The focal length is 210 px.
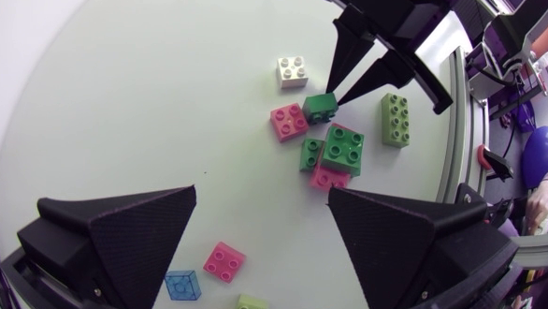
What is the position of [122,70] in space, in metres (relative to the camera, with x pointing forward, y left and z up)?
(0.241, 0.228, 0.122)

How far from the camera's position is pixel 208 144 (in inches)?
8.90

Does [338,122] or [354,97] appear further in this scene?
[338,122]

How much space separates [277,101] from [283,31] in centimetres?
11.4

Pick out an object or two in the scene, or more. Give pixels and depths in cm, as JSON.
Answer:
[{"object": "teal brick", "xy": [181, 286], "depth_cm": 17.5}, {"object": "red brick", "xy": [223, 261], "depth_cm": 18.4}]

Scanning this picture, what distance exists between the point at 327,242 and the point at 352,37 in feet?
0.669

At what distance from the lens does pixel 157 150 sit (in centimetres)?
22.2

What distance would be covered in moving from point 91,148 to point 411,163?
0.431 m

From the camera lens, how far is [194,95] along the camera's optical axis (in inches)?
9.35

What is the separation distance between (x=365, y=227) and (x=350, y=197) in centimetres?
1.7

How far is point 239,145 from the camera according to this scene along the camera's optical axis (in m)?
0.228

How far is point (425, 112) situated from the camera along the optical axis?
250 mm

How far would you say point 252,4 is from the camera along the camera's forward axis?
275 mm

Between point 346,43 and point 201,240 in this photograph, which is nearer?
point 346,43

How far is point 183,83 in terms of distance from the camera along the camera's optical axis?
0.240 m

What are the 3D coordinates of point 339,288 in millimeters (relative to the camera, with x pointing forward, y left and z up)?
(200, -77, -154)

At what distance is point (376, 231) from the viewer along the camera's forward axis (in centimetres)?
6.8

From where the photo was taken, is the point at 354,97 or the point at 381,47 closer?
the point at 354,97
